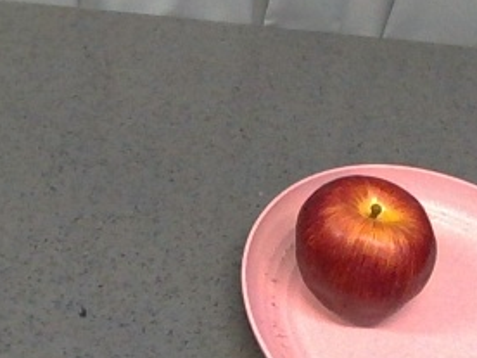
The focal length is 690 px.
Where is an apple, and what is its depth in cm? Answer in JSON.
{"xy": [367, 244], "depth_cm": 37.9}
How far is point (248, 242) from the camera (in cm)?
43.1
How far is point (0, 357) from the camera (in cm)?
38.8
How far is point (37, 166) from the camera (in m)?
0.529
